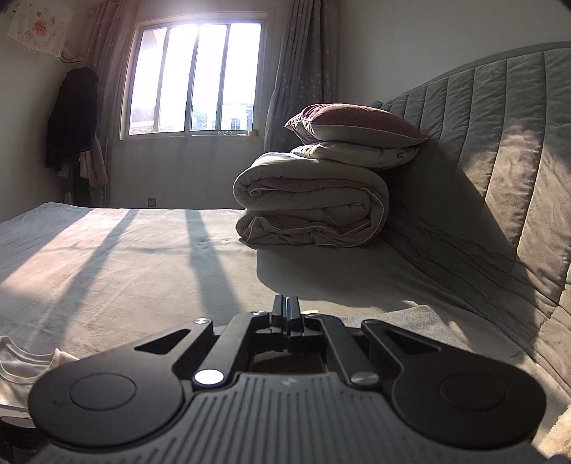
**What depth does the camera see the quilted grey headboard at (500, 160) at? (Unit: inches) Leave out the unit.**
18.3

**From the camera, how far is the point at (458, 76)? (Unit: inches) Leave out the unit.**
24.7

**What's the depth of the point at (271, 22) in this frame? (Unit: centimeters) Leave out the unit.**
198.4

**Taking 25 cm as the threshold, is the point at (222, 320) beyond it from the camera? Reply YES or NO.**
YES.

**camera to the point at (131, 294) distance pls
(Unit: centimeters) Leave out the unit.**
48.0

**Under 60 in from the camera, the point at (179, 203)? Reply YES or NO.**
NO.

